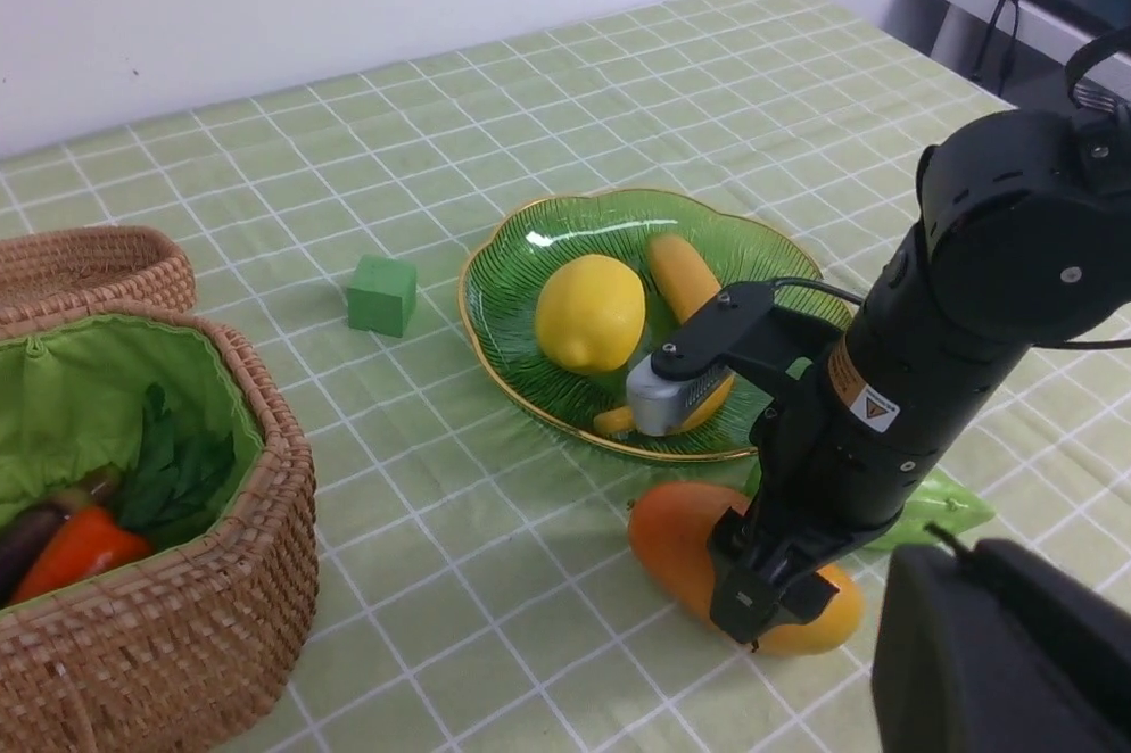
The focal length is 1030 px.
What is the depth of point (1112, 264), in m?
0.301
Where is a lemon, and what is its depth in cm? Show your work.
Position in the image: (592, 296)
Edges: (576, 372), (605, 256)
Apparent size = √((605 − 576)² + (372 − 256)²) = 120 px
Physical size ≈ 7.3 cm
Depth = focal length × physical size / apparent size = 1030 × 7.3 / 120 = 62.7 cm
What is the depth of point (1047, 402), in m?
0.686
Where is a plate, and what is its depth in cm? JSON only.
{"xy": [562, 228], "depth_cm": 71.1}
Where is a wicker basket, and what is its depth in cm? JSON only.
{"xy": [137, 663], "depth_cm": 37.2}
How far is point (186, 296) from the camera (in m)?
0.562
